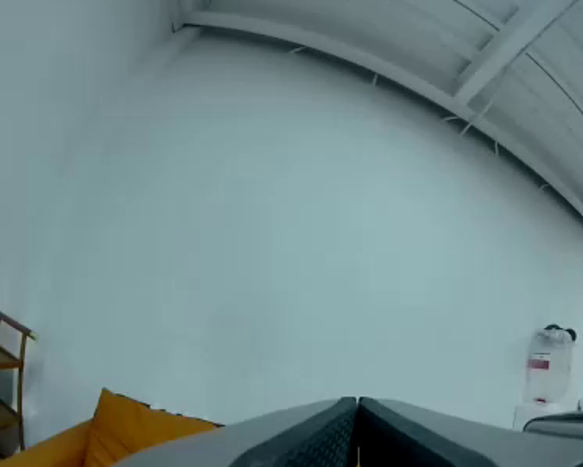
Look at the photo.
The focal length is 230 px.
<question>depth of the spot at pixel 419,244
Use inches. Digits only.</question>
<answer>41.6</answer>
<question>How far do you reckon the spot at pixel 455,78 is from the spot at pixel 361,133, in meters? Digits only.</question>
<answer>0.884</answer>
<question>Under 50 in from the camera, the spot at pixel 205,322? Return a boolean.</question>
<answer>True</answer>
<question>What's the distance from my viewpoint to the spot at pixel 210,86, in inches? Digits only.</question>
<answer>52.2</answer>
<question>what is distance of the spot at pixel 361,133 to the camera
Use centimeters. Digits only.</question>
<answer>128.2</answer>
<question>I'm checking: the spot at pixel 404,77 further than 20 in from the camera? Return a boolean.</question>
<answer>True</answer>
